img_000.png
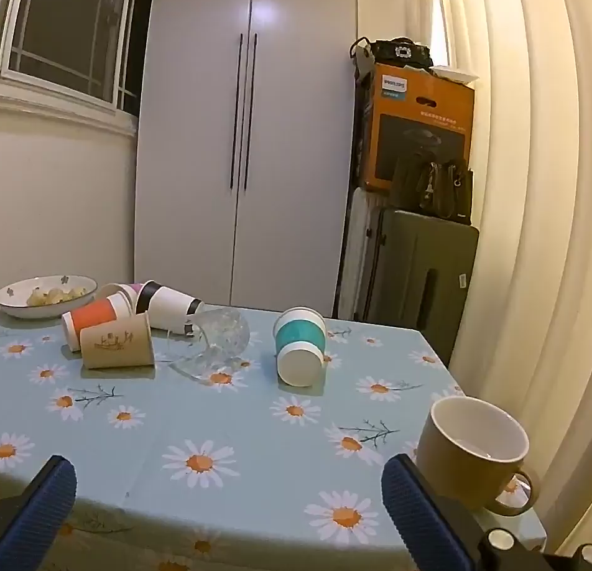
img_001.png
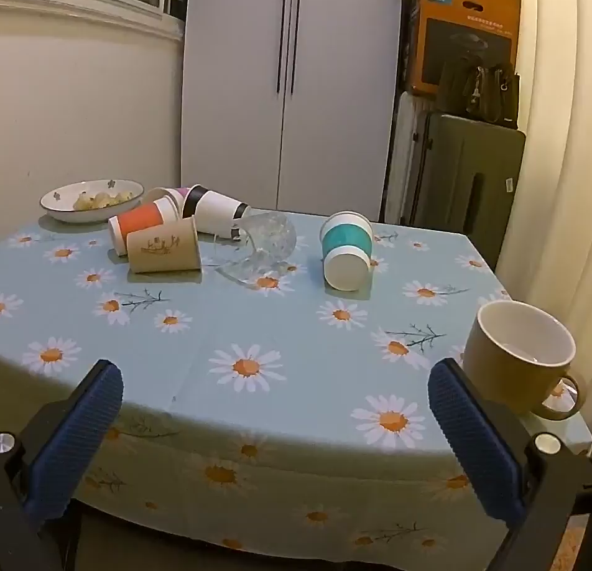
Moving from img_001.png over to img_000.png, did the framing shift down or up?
up
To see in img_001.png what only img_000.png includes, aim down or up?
up
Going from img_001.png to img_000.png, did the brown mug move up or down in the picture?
down
